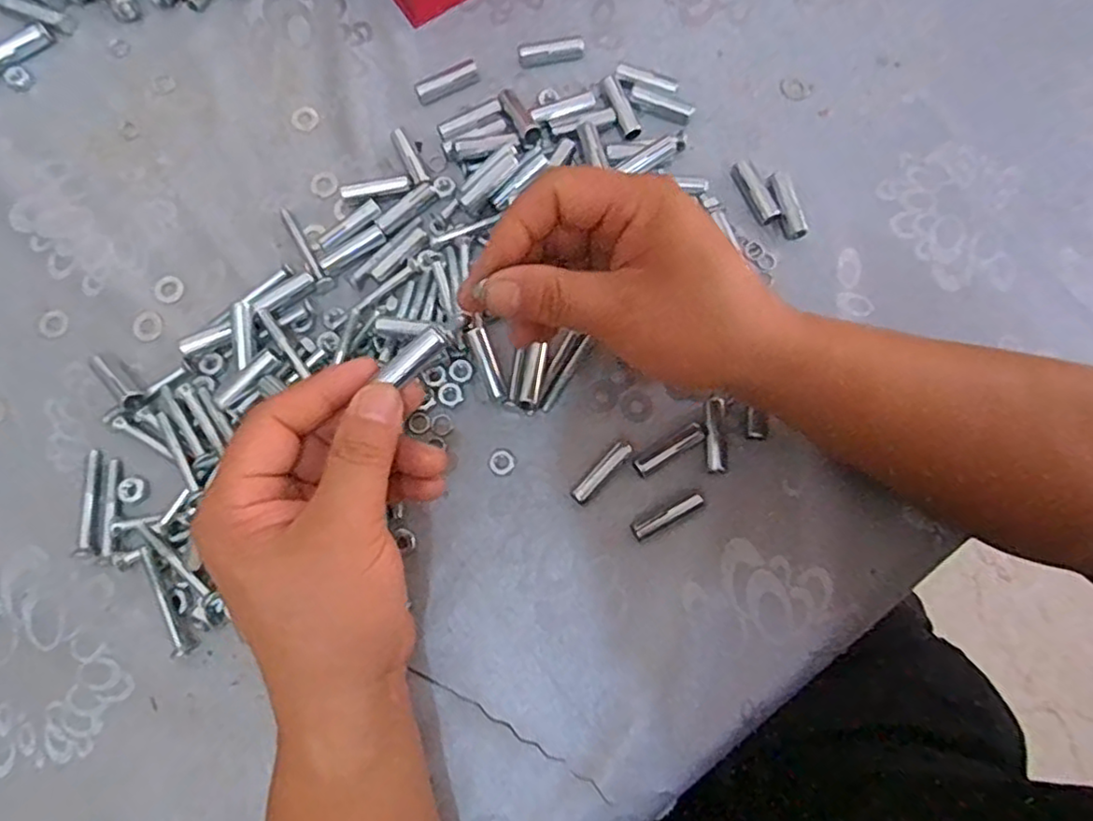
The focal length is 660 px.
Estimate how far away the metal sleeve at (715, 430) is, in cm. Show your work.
Edges: (713, 396), (717, 473)
Physical size ~ 4.0 cm
Size in pixels = sqrt((717 - 713)**2 + (473 - 396)**2) = 77 px
Depth = focal length * physical size / size in pixels = 660 * 4.0 / 77 = 34.3 cm
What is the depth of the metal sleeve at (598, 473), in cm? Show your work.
Edges: (628, 443), (574, 500)
Physical size ~ 4.1 cm
Size in pixels = sqrt((628 - 574)**2 + (500 - 443)**2) = 79 px
Depth = focal length * physical size / size in pixels = 660 * 4.1 / 79 = 34.3 cm
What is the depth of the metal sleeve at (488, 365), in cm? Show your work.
Edges: (472, 328), (504, 401)
Physical size ~ 4.2 cm
Size in pixels = sqrt((504 - 472)**2 + (401 - 328)**2) = 80 px
Depth = focal length * physical size / size in pixels = 660 * 4.2 / 80 = 34.6 cm
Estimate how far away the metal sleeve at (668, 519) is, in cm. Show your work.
Edges: (632, 534), (702, 495)
Physical size ~ 4.1 cm
Size in pixels = sqrt((702 - 632)**2 + (534 - 495)**2) = 80 px
Depth = focal length * physical size / size in pixels = 660 * 4.1 / 80 = 33.8 cm
